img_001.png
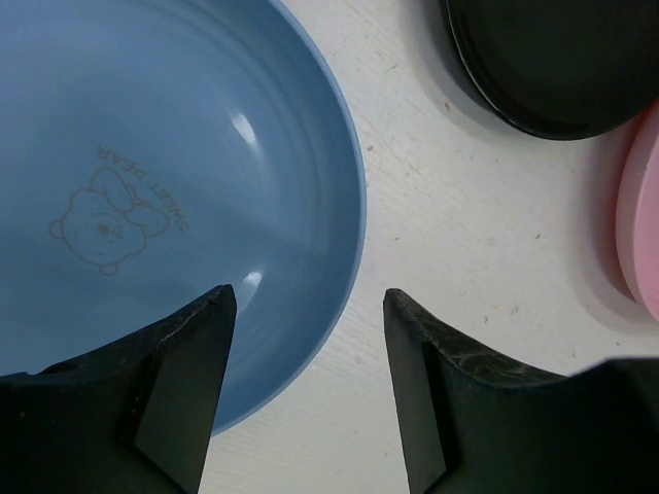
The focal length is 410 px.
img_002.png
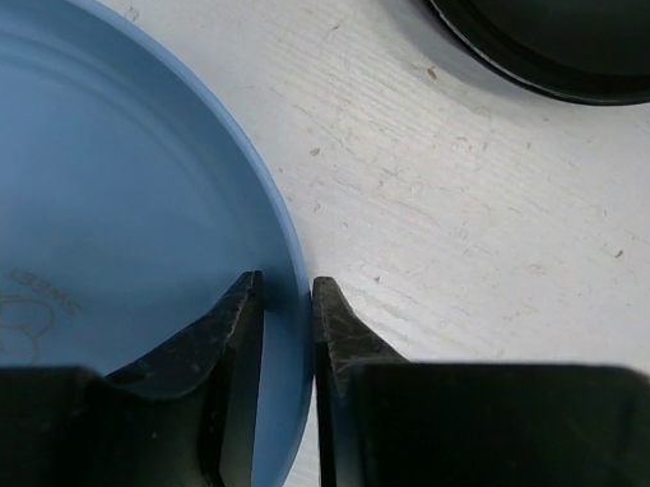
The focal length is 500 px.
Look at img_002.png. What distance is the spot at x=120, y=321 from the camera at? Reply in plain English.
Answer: That's 15.0 cm.
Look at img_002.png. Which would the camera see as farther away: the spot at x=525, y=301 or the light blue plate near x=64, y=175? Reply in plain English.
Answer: The spot at x=525, y=301 sits farther back.
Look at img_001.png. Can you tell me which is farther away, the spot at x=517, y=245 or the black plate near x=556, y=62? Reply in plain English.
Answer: The spot at x=517, y=245 is more distant.
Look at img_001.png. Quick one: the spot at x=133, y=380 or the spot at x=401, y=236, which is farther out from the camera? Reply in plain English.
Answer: Probably the spot at x=401, y=236.
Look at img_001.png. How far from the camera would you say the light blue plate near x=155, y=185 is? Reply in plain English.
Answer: Maybe 16.2 cm.
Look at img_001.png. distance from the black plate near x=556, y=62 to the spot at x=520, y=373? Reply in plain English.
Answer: Just about 18.1 cm.
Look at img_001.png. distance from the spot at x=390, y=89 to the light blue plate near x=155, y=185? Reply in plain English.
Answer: Approximately 10.9 cm.
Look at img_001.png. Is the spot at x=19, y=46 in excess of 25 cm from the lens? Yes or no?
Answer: no
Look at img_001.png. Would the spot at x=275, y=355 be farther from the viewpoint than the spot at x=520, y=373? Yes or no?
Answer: yes
